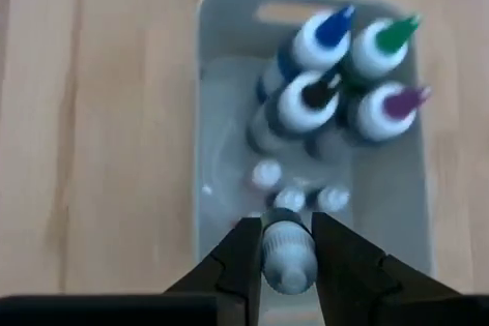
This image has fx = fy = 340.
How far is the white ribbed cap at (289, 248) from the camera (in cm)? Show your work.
Real size ~ 2.0 cm
Endpoints: (289, 221), (289, 294)
Apparent size = 294 - 221 = 73 px
Depth = focal length * real size / apparent size = 340 * 2.0 / 73 = 9.3 cm
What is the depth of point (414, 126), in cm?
20.0
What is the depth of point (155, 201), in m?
0.24
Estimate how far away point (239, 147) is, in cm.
25.8
